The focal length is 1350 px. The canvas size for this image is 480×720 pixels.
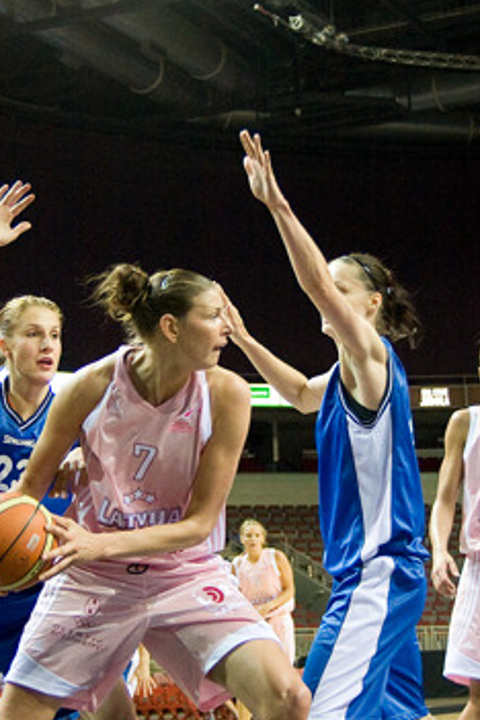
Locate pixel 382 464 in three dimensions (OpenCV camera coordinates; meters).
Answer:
(0.46, 0.34, 4.39)

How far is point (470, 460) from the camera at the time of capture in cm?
588

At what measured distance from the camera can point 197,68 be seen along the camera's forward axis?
24891mm

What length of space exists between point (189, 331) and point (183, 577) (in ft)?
2.55

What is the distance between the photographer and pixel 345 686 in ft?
13.5

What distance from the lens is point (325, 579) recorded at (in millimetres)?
30169

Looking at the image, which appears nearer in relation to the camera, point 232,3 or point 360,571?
point 360,571

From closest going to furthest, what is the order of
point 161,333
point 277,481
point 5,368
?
point 161,333
point 5,368
point 277,481

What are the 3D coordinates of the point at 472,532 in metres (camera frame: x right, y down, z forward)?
(0.99, 0.73, 5.72)

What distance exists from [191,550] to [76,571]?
0.37 m

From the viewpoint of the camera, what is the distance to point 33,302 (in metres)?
4.82

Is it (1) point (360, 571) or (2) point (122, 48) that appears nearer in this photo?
(1) point (360, 571)

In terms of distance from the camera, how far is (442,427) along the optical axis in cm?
3233

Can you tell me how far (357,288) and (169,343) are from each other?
2.75ft

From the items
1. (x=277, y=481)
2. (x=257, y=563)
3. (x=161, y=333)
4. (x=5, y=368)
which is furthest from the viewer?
(x=277, y=481)

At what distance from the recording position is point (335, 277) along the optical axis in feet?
15.3

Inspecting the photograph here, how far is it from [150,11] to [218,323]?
19.9 meters

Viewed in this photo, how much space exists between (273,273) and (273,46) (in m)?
6.20

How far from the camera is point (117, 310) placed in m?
4.21

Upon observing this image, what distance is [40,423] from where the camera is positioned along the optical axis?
475 centimetres

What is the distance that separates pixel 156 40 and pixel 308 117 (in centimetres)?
501

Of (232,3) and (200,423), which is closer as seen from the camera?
(200,423)

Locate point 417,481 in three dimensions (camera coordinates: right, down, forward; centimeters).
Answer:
(59, 40, 448)
